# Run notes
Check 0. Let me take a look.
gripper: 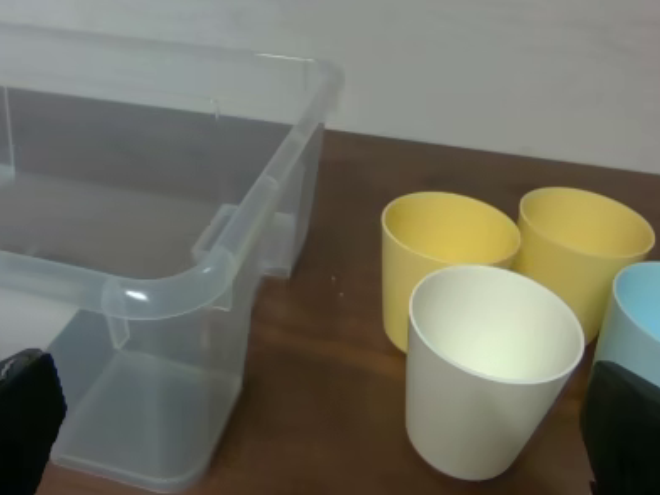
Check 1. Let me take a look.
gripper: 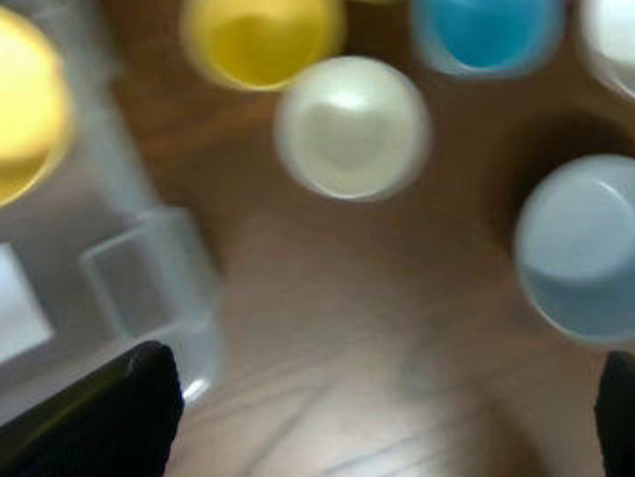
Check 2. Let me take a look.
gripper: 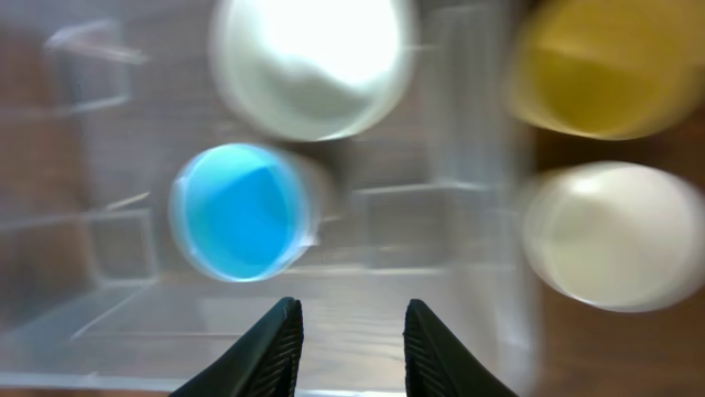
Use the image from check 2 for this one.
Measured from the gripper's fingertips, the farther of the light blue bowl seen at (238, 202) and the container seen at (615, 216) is the container.
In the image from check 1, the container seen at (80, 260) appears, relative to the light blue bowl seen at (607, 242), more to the left.
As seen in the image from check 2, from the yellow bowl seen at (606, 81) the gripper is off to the left.
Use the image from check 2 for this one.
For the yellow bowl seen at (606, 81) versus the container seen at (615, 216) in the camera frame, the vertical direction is up.
